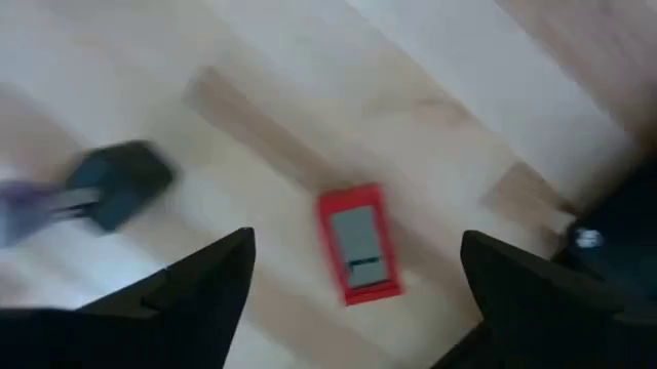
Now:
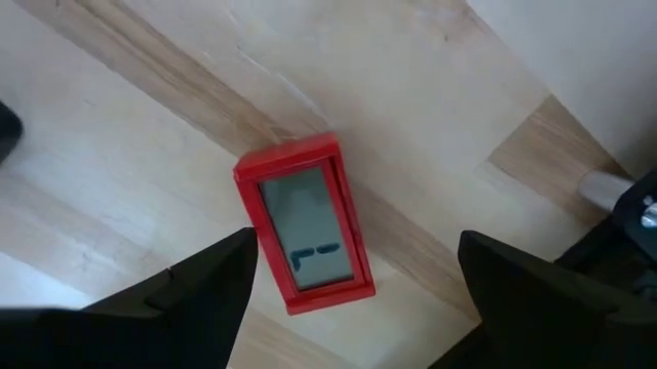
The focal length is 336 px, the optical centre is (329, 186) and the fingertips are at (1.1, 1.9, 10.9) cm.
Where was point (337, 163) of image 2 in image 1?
[381, 203]
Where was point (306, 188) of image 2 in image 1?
[359, 218]
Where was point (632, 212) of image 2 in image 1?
[572, 237]
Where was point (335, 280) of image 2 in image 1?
[375, 282]
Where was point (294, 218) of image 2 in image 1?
[351, 239]
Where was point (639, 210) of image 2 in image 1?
[576, 236]
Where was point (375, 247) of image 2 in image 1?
[404, 262]
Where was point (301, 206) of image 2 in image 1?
[355, 231]
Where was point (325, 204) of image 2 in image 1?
[372, 230]
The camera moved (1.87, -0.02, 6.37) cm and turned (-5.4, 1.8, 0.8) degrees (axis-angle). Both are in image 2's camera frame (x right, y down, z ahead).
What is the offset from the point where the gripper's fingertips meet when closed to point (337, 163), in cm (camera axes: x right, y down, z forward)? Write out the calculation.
Same point in image 1: (381, 203)
Lens distortion: small
Corrected for the turn = (381, 203) rotated by (5.4, -1.8, -0.8) degrees = (370, 171)
Parallax in x = 370 - 337 = 33 px
Pixels from centre = 370 - 329 = 41 px
Depth = (focal length × move right - pixels from centre × move ahead) / parallax = (336 × 1.87 - 41 × 6.37) / 33 = (628.32 - 261.17) / 33 = 367.15 / 33 = 11.1 cm
Right of the camera = (x - centre x) × depth / focal length = (337 - 329) × 11.1 / 336 = 0.3 cm
Down from the camera = (y - centre y) × depth / focal length = (163 - 186) × 11.1 / 336 = -0.8 cm
Offset = (right, down, depth) - fingertips = (0.3, -0.8, 11.1) - (1.1, 1.9, 10.9) = (-0.8, -2.7, 0.2) cm
If I closed now, would that point be between the fingertips? no
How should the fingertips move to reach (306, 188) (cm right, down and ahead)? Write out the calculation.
Same point in image 1: (359, 218)
Lens distortion: small
Corrected for the turn = (359, 218) rotated by (5.4, -1.8, -0.8) degrees = (348, 186)
Parallax in x = 348 - 306 = 42 px
Pixels from centre = 348 - 329 = 19 px
Depth = (focal length × move right - pixels from centre × move ahead) / parallax = (336 × 1.87 - 19 × 6.37) / 42 = (628.32 - 121.03) / 42 = 507.29 / 42 = 12.1 cm
Right of the camera = (x - centre x) × depth / focal length = (306 - 329) × 12.1 / 336 = -0.8 cm
Down from the camera = (y - centre y) × depth / focal length = (188 - 186) × 12.1 / 336 = 0.1 cm
Offset = (right, down, depth) - fingertips = (-0.8, 0.1, 12.1) - (1.1, 1.9, 10.9) = (-1.9, -1.8, 1.2) cm
If I closed now, would that point be between the fingertips? no
